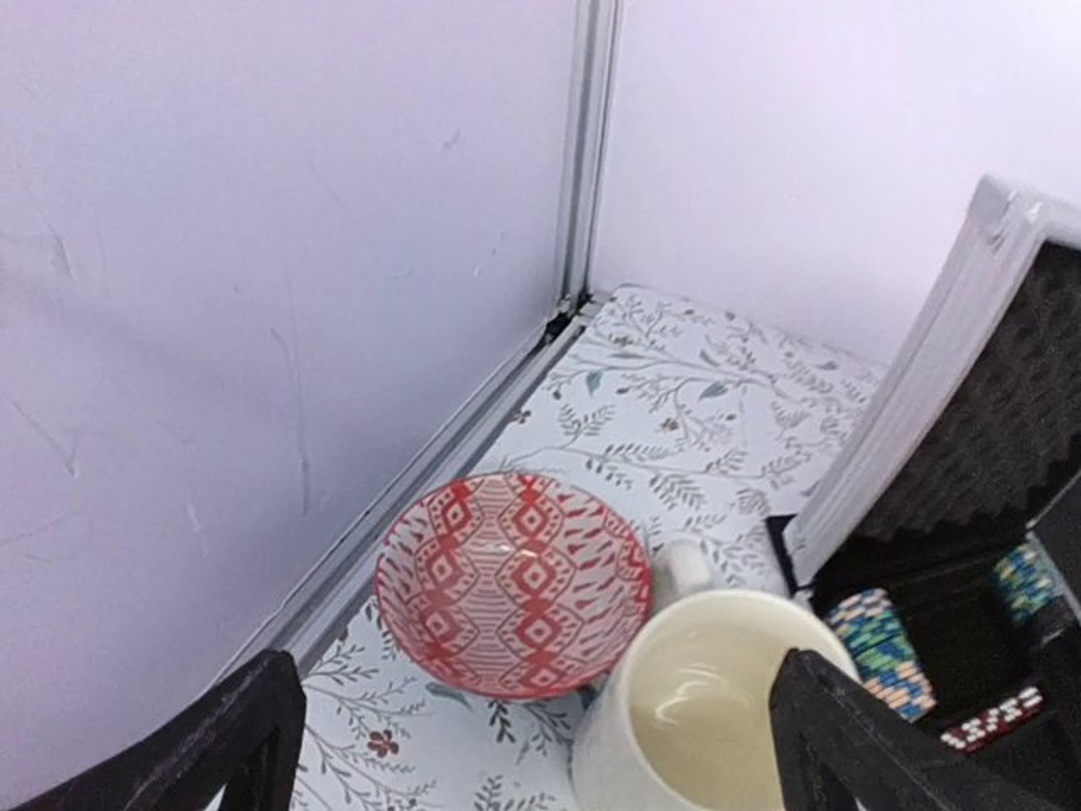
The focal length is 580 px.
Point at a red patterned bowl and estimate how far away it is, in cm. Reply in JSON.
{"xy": [512, 583], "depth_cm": 28.4}
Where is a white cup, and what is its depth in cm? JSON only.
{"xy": [673, 739], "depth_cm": 21.2}
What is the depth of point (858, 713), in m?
0.066
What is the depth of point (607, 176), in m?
0.514
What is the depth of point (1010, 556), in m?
0.261
